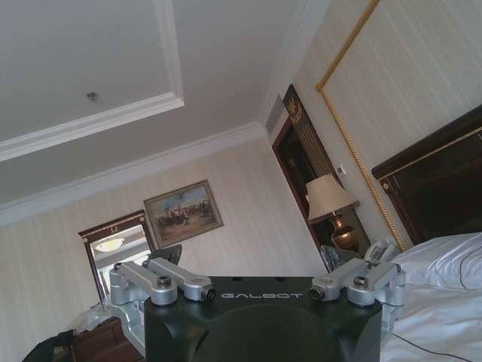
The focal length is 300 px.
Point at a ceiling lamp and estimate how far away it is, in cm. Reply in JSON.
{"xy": [113, 244], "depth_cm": 334.8}
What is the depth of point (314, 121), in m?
2.658
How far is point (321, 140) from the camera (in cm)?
264.2
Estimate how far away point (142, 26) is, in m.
1.966
